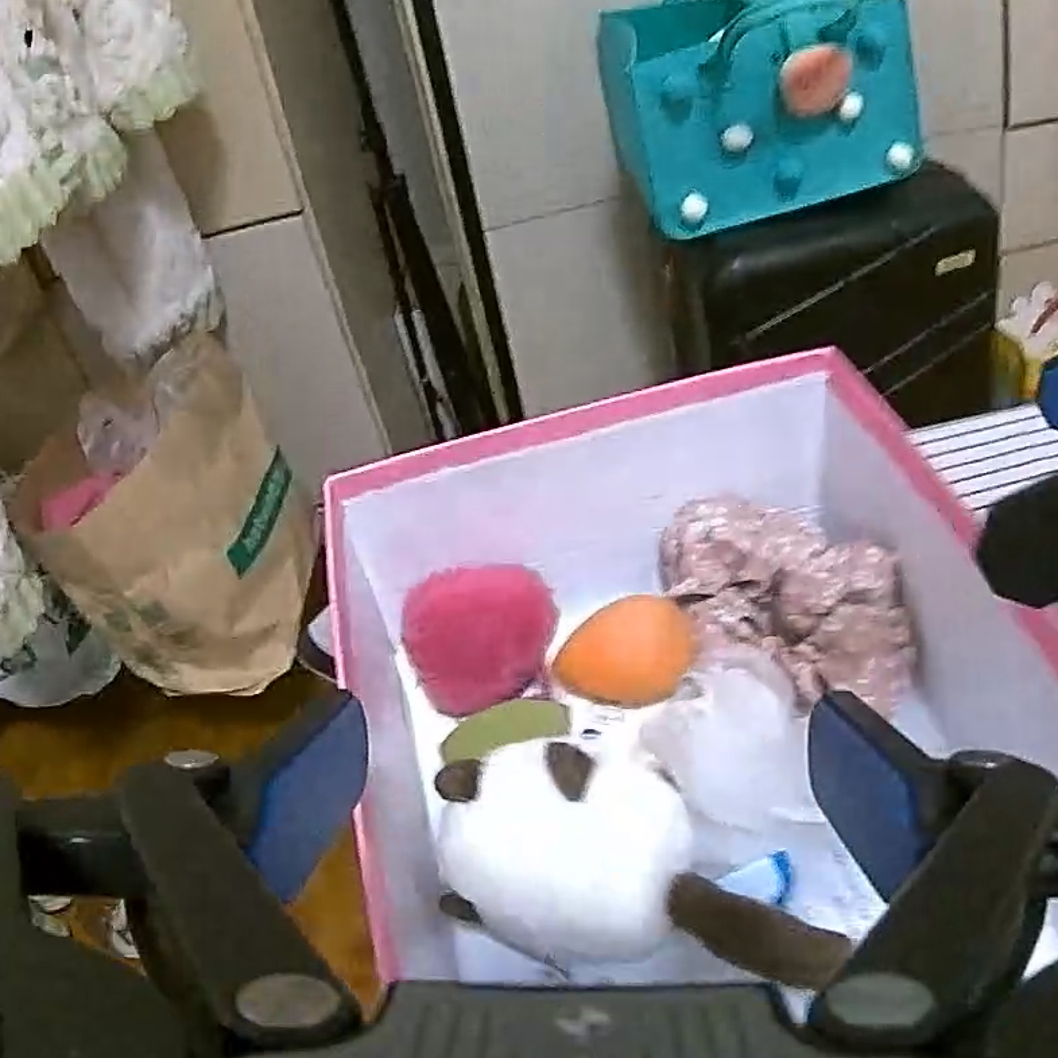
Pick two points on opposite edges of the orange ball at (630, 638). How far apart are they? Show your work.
Actual size: about 4.1 cm
Edge pixels: (606, 704), (647, 594)
Apparent size = sqrt((647 - 606)^2 + (704 - 594)^2) = 117 px
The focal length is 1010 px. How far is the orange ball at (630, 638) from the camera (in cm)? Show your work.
Depth = focal length * actual size / apparent size = 1010 * 4.1 / 117 = 35.4 cm
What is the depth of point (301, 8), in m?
1.063
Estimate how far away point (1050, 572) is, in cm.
13.3
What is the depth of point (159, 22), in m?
0.835
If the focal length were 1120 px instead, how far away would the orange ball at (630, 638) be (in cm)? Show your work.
Depth = focal length * actual size / apparent size = 1120 * 4.1 / 117 = 39.2 cm
